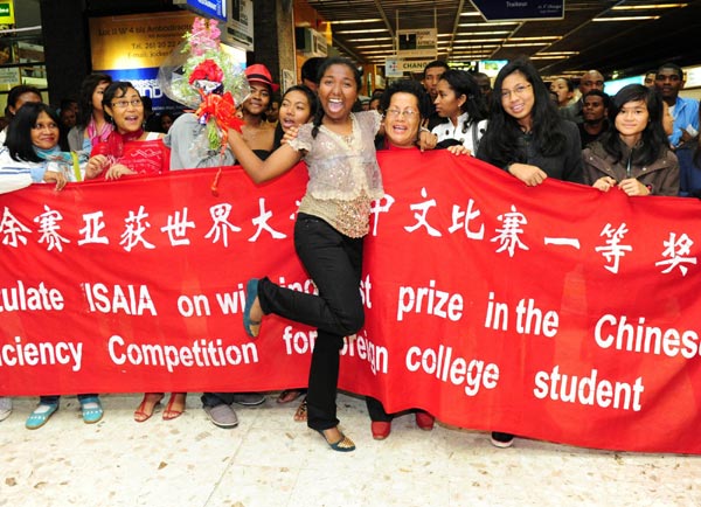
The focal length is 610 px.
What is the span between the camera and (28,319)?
3.15 meters

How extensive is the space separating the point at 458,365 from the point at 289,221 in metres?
1.07

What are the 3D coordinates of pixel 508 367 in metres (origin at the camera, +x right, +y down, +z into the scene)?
(0.71, 0.51, 2.76)

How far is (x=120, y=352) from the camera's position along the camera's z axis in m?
3.15

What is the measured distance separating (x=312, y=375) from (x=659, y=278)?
1.57 meters

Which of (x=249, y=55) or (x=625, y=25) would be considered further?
(x=625, y=25)

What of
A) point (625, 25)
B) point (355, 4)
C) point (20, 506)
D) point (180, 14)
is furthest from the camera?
point (625, 25)

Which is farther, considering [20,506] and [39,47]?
[39,47]

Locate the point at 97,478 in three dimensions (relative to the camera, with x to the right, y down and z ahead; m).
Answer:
(-1.08, 0.96, 2.62)

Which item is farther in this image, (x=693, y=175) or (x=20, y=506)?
(x=693, y=175)

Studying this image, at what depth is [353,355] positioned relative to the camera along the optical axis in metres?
3.06

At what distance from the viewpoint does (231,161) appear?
129 inches

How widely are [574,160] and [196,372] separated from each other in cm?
211

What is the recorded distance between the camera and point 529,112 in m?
2.82

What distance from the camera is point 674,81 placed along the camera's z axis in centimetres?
504

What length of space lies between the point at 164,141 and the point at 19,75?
27.9 ft

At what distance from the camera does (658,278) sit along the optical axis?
262cm

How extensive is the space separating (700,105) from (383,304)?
1.90 meters

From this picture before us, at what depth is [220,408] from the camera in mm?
3131

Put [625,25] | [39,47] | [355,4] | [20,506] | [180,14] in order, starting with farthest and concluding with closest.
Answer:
[625,25] → [355,4] → [39,47] → [180,14] → [20,506]

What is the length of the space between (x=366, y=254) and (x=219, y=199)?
2.58 feet

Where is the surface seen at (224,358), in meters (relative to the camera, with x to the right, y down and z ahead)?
(-0.64, 0.53, 3.12)

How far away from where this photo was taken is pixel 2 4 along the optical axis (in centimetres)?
953
